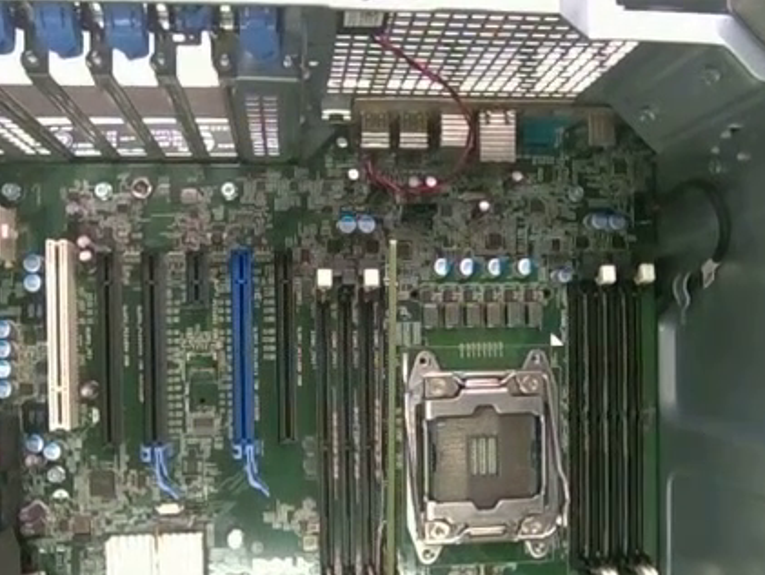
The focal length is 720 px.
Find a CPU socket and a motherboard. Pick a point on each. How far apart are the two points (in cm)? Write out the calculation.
CPU socket: at (487, 481), depth ≈ 35.0 cm
Motherboard: at (200, 335), depth ≈ 34.0 cm
Difference in the image plane ≈ 15.5 cm
Depth difference = 35.0 − 34.0 = 1.0 cm
Total distance = √(difference in the image plane² + depth difference²) = √(15.5² + 1.0²) = 15.5 cm
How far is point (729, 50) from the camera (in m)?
0.223
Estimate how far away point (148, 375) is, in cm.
33.4
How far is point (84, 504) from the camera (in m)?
0.335
